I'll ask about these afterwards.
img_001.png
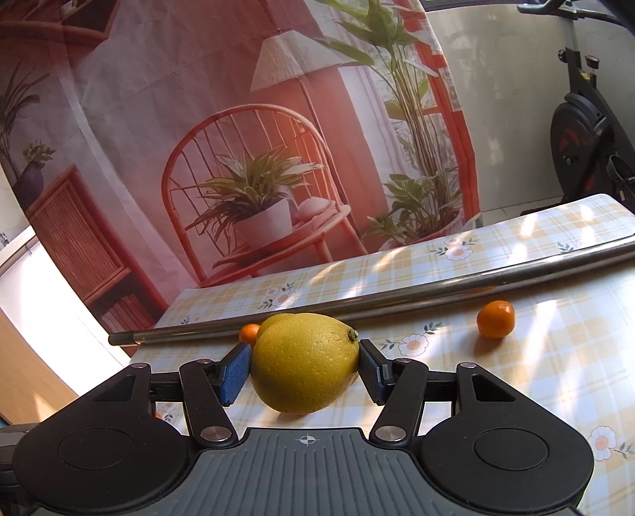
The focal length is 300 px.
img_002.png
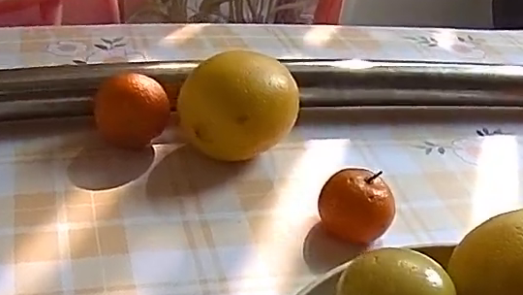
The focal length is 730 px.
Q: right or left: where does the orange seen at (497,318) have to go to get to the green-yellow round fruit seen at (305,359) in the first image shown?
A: left
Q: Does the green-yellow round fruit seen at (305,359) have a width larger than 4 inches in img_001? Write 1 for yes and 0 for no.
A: 0
